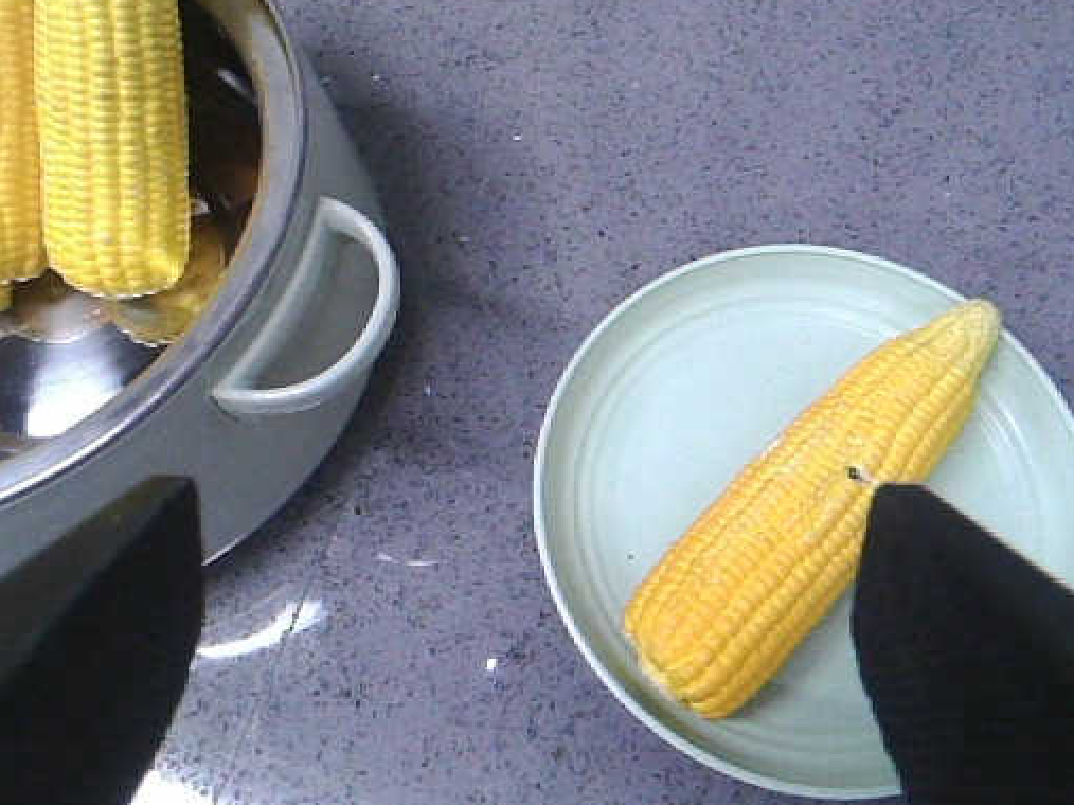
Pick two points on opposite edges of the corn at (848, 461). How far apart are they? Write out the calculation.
Actual size ≈ 18.0 cm
Edges: (660, 685), (984, 302)
Apparent size = √((984 - 660)² + (685 - 302)²) = 502 px
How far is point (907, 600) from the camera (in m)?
0.11
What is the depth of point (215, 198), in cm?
42.0
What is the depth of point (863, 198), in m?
0.46
